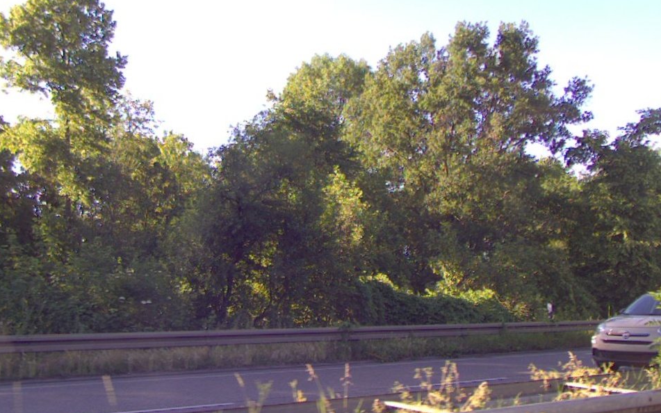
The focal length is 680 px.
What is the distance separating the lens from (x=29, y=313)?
49.4 feet

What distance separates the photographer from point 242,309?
62.1 ft

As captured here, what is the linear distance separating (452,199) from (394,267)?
22.3ft

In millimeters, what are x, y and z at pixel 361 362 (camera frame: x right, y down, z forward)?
(656, 3251, 14870)

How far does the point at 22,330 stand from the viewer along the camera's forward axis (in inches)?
558

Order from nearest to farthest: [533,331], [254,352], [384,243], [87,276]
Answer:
[254,352], [87,276], [533,331], [384,243]

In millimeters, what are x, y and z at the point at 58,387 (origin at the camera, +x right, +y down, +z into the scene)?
(-4242, 2707, 10037)

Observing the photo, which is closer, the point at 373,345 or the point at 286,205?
the point at 373,345

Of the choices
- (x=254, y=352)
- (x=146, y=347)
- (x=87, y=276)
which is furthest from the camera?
(x=87, y=276)

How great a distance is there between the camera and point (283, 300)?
67.0ft

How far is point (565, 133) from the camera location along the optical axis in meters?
43.1

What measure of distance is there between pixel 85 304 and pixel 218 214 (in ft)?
14.4

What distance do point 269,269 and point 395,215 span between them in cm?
2170

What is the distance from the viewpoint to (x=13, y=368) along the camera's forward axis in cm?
1149

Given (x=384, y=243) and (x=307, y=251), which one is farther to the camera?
(x=384, y=243)

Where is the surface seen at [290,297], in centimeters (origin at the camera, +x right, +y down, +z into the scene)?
(-140, 303, 2376)

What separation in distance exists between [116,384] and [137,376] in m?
1.04

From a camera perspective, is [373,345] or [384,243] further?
[384,243]

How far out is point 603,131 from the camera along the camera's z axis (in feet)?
139

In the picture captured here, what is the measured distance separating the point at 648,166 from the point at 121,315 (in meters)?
34.2

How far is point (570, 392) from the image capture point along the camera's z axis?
572cm

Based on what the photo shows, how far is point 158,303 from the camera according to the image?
56.8 ft

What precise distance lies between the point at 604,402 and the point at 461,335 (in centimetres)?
1412
